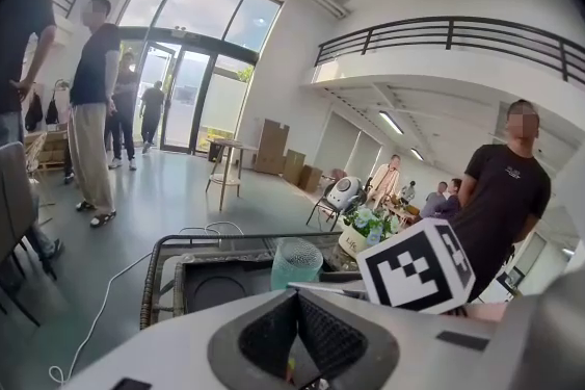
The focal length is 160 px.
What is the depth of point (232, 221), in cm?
157.7
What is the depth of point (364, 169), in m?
5.237
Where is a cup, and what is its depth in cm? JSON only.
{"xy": [296, 261], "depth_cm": 23.8}
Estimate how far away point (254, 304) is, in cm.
8.4
